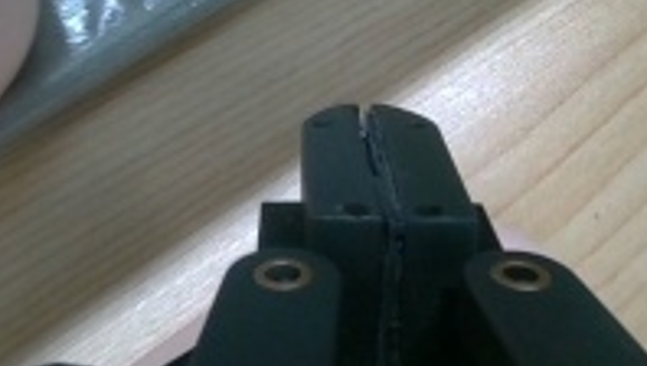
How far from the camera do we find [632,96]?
0.175 metres

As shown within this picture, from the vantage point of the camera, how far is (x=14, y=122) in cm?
15.4

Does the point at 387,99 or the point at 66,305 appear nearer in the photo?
the point at 66,305

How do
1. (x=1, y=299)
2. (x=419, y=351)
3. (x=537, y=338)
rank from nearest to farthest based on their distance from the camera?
(x=537, y=338) → (x=419, y=351) → (x=1, y=299)

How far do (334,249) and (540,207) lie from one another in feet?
0.309

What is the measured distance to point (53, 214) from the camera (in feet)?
0.502

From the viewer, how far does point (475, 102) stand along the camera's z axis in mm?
171

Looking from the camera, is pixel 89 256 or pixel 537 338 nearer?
pixel 537 338

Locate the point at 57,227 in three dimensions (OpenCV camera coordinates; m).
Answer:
(-0.057, 0.009, 0.152)

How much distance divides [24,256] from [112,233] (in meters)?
0.019

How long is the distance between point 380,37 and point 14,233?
0.095 m

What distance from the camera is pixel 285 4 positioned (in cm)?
17.4

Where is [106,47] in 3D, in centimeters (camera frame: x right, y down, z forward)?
(-4.9, -3.1, 16.0)

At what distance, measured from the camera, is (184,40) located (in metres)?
0.168

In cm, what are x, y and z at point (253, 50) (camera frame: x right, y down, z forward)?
(-1.7, -3.2, 16.9)

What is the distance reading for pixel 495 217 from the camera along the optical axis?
16.2 centimetres

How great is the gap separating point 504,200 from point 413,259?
0.283ft

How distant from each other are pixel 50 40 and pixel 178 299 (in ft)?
0.215

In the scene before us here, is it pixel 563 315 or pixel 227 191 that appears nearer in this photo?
pixel 563 315

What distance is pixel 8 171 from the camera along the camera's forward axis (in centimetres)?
15.5

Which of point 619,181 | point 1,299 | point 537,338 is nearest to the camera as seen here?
point 537,338

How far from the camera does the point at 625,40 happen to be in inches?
7.08
